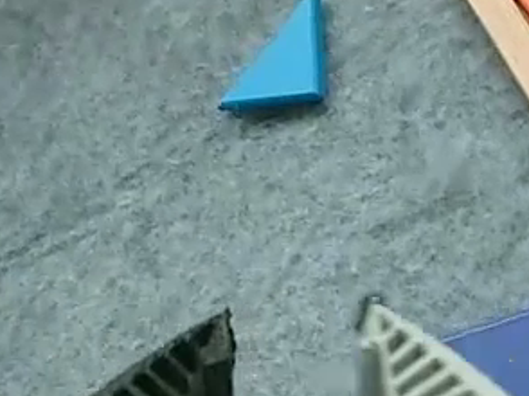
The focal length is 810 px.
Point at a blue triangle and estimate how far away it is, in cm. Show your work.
Position in the image: (288, 72)
Endpoints: (267, 47), (325, 95)
Span in pixels = sqrt((325 - 267)**2 + (95 - 47)**2) = 75 px
Actual span ~ 2.4 cm
Distance from the camera = focal length * actual span / span in pixels = 810 * 2.4 / 75 = 25.9 cm
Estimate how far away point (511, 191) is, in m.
0.226
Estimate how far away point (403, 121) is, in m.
0.240
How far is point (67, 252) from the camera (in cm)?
27.7
